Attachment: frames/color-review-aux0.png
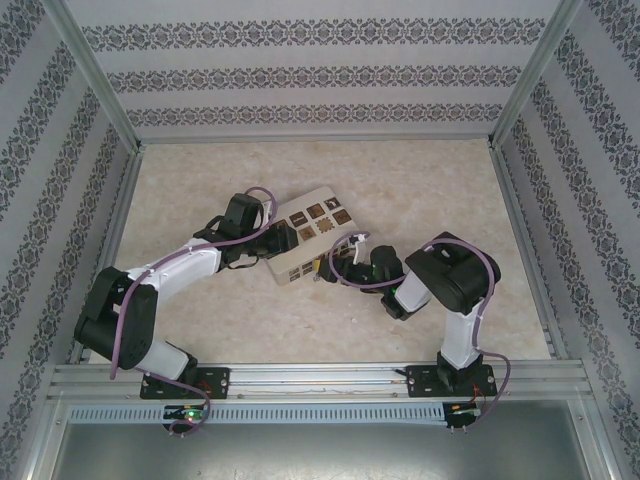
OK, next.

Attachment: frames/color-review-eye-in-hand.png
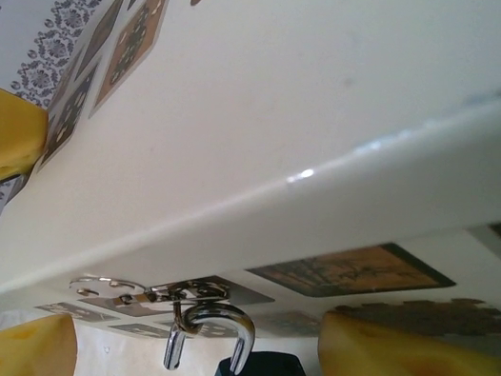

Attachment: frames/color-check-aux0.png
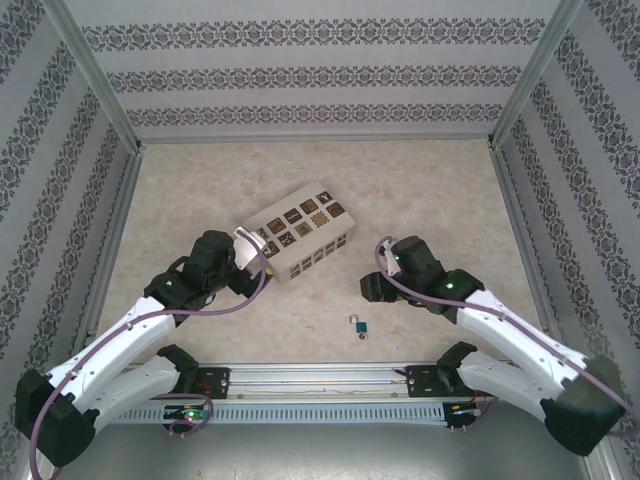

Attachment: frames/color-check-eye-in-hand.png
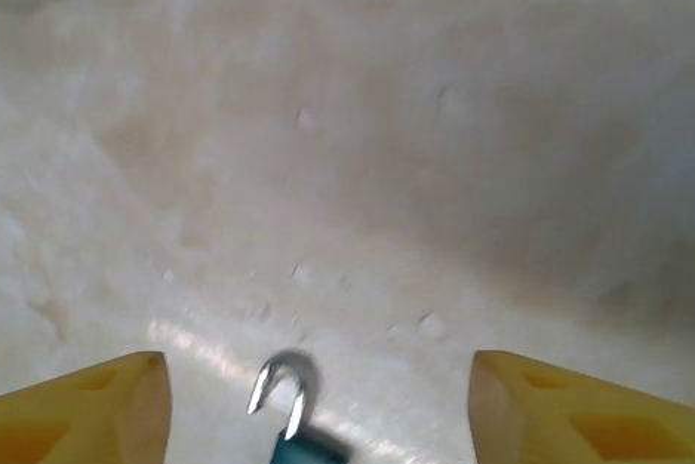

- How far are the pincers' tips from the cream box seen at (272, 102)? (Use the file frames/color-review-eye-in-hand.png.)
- 6.9 cm
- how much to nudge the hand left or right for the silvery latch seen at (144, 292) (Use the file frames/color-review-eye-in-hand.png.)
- 1.2 cm to the left
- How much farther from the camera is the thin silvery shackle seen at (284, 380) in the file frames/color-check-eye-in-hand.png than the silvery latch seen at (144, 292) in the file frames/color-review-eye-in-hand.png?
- 12.1 cm
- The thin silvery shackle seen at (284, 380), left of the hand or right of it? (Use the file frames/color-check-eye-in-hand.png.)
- left
